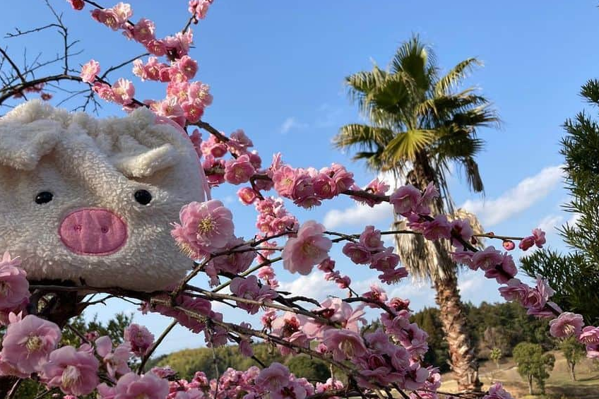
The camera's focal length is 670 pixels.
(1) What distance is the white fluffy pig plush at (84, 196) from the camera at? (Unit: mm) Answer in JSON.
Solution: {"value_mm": 412}
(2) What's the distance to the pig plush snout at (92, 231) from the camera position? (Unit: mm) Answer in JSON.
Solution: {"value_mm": 398}
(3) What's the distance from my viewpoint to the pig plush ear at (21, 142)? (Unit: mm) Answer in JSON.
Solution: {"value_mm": 408}
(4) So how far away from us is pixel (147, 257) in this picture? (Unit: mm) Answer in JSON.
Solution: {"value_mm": 398}
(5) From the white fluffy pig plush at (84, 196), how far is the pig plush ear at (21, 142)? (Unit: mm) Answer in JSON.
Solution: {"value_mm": 50}
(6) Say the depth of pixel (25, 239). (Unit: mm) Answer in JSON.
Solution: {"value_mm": 392}
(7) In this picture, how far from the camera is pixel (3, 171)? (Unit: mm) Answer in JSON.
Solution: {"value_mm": 419}
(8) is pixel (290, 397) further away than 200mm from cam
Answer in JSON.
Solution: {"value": true}
